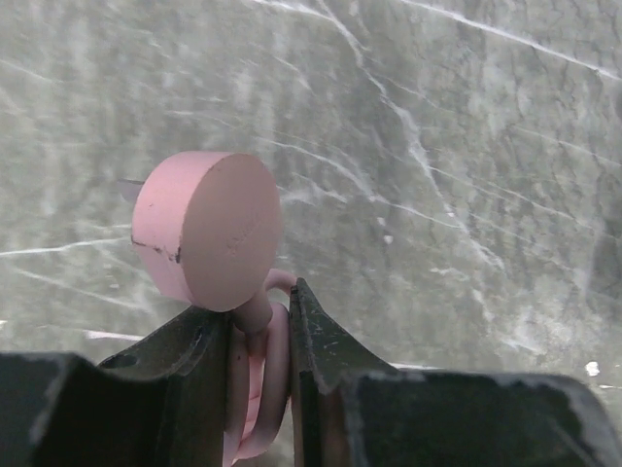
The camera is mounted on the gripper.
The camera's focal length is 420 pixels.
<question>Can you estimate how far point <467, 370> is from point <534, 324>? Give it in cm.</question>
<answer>~4.2 centimeters.</answer>
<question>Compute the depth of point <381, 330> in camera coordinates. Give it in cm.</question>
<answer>~23.5 centimeters.</answer>
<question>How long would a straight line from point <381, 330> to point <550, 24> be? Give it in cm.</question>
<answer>~18.5 centimeters.</answer>
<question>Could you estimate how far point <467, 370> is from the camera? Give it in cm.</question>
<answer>~23.0 centimeters.</answer>
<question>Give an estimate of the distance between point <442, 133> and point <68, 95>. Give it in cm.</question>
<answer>~23.2 centimeters.</answer>
